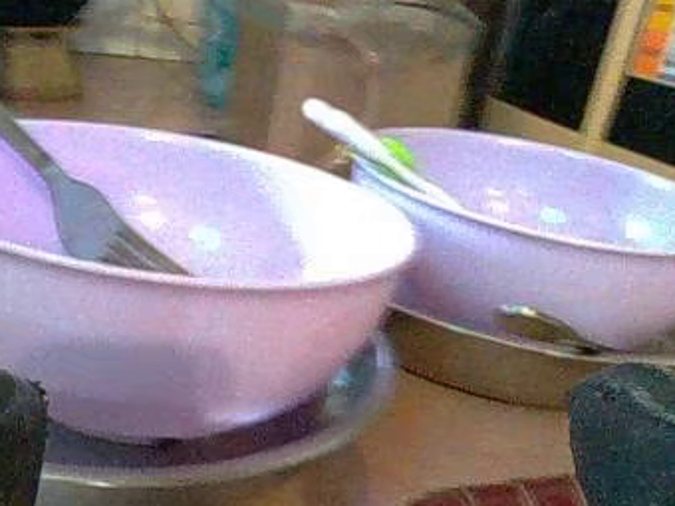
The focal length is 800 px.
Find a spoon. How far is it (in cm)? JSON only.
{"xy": [523, 320], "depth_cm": 25.2}
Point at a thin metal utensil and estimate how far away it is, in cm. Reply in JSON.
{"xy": [96, 231], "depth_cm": 24.9}
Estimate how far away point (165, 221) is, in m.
0.261
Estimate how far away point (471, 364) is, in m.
0.259
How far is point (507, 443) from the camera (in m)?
0.250
